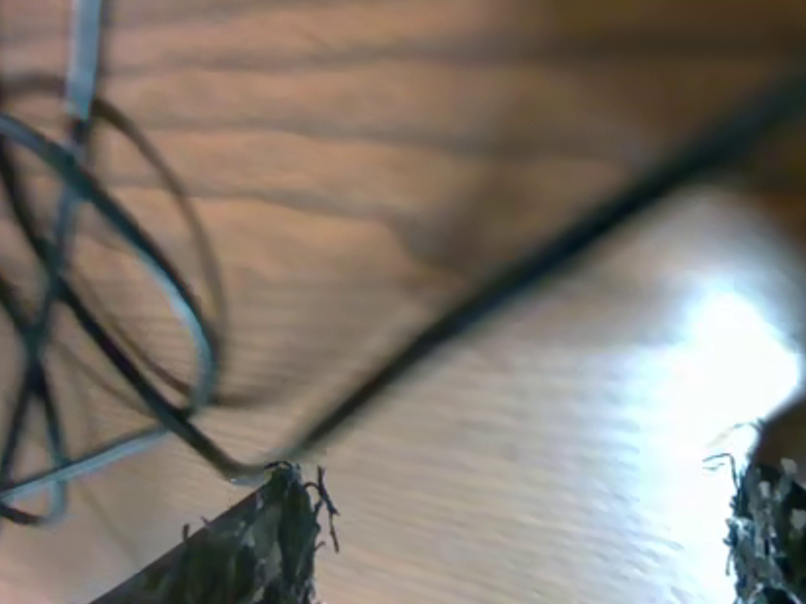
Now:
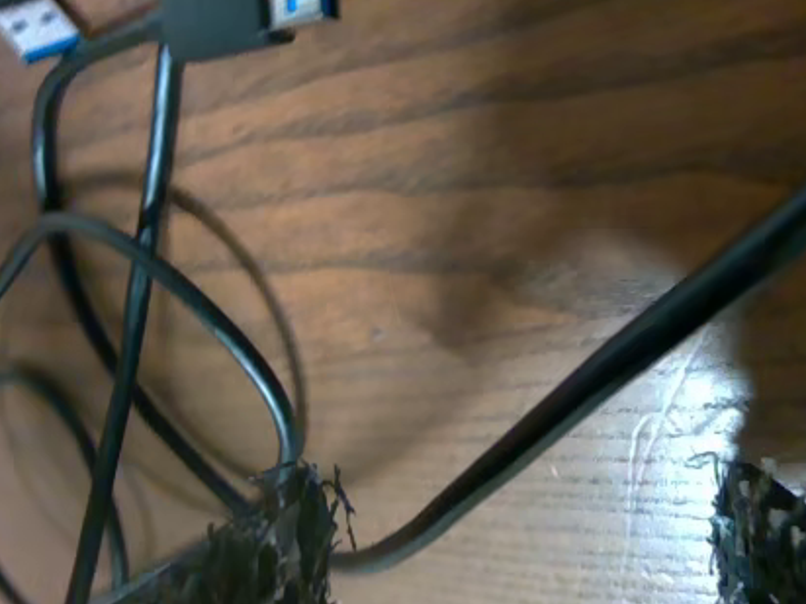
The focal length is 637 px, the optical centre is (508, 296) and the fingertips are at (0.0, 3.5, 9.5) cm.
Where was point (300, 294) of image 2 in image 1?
[224, 221]
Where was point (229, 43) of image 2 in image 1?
out of view
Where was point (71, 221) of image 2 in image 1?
[2, 124]
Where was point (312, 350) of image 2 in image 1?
[237, 274]
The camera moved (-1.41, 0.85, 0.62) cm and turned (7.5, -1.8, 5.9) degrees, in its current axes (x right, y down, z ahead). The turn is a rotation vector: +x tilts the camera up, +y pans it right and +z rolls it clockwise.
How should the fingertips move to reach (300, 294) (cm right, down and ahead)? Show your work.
Same point in image 1: (224, 221)
Lens distortion: small
Corrected for the turn = (224, 221) rotated by (-7.5, 1.8, -5.9) degrees = (247, 333)
Parallax in x = 247 − 300 = -53 px
Pixels from centre = 247 − 508 = -261 px
Depth = (focal length × move right − pixels from centre × move ahead) / parallax = (637 × (-1.41) − (-261) × 0.62) / (-53) = (-898.17 − (-161.82)) / (-53) = -736.35 / (-53) = 13.9 cm
Right of the camera = (x − centre x) × depth / focal length = (300 − 508) × 13.9 / 637 = -4.5 cm
Down from the camera = (y − centre y) × depth / focal length = (294 − 296) × 13.9 / 637 = 0.0 cm
Offset = (right, down, depth) − fingertips = (-4.5, 0.0, 13.9) − (0.0, 3.5, 9.5) = (-4.5, -3.5, 4.4) cm
Would the fingertips close on that exact spot? no
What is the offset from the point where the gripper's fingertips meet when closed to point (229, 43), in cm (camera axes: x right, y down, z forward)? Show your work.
Same point in image 1: out of view, so can't triangulate
Depth by eye ≈ 10.9 cm
Right of the camera = (x − centre x) × depth / focal length = (229 − 508) × 10.9 / 637 = -4.8 cm
Down from the camera = (y − centre y) × depth / focal length = (43 − 296) × 10.9 / 637 = -4.3 cm
Offset = (right, down, depth) − fingertips = (-4.8, -4.3, 10.9) − (0.0, 3.5, 9.5) = (-4.8, -7.8, 1.4) cm
Would the fingertips close on that exact spot? no
